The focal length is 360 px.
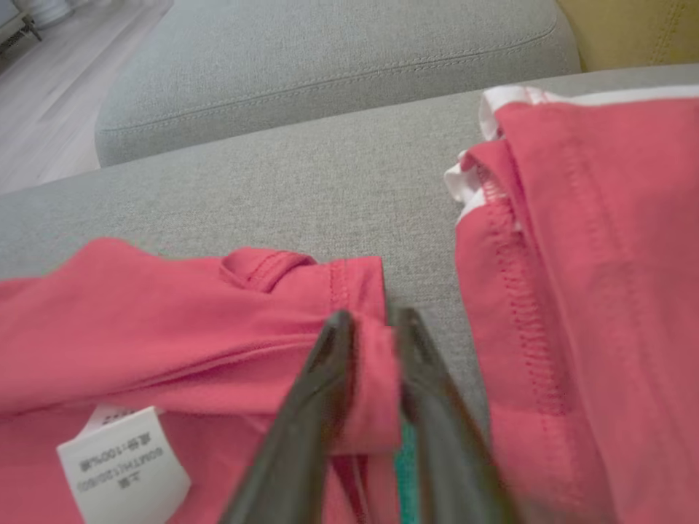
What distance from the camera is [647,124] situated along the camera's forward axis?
8.9cm

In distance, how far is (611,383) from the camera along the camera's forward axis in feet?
0.200

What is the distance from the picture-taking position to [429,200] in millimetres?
162

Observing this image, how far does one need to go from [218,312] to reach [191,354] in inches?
0.57

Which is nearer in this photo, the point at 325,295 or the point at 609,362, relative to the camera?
the point at 609,362

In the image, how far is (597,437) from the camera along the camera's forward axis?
57 mm

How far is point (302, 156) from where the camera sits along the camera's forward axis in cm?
21.5

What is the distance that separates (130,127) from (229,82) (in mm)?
120

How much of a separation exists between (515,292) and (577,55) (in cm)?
38.5

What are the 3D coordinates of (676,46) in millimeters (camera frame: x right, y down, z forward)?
(271, -180, 284)

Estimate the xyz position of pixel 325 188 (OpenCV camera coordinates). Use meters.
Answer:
(-0.012, -0.037, 0.184)

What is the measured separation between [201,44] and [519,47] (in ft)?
1.091

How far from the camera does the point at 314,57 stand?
14.19 inches

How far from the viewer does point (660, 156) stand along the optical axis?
0.081 metres

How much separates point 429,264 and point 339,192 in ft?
0.212

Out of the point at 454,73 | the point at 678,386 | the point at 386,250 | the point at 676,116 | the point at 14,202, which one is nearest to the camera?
the point at 678,386

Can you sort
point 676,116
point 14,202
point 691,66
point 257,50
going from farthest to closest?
point 257,50, point 14,202, point 691,66, point 676,116

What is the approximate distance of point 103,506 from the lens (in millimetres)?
85

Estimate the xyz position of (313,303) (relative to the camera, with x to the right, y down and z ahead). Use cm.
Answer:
(-1.1, 1.3, 11.2)

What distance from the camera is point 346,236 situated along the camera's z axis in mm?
157

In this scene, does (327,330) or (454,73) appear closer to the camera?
(327,330)

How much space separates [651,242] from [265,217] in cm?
15.0

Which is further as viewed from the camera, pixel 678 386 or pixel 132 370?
pixel 132 370
